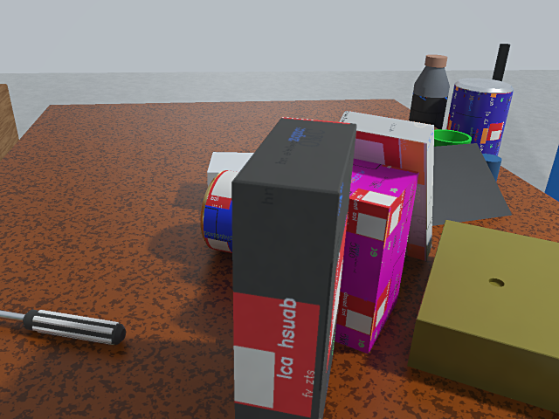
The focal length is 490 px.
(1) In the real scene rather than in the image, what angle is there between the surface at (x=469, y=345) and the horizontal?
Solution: 90°.
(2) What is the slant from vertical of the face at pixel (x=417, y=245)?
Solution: 33°.
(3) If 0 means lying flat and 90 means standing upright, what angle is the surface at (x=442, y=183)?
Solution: 36°.
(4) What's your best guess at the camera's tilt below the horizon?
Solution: 26°.
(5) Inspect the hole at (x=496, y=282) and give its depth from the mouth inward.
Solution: 0.3 cm.
